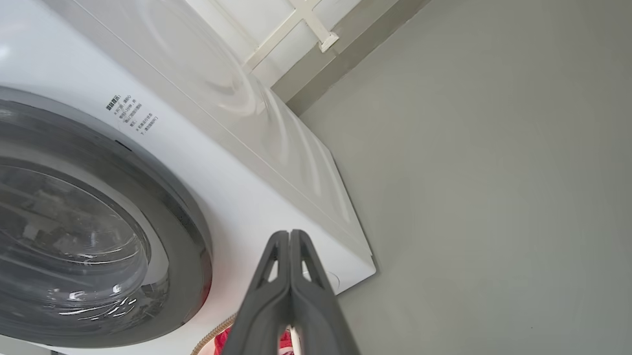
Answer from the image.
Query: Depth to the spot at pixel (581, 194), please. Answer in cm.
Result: Estimated at 46.4 cm.
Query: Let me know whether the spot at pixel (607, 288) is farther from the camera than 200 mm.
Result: yes
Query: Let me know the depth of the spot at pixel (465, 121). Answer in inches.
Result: Somewhere near 27.0 in.
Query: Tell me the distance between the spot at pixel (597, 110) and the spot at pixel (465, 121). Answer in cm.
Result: roughly 20.4 cm
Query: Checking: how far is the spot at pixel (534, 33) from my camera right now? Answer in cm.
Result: Depth: 71.0 cm.
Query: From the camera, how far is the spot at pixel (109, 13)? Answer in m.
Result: That's 0.343 m.
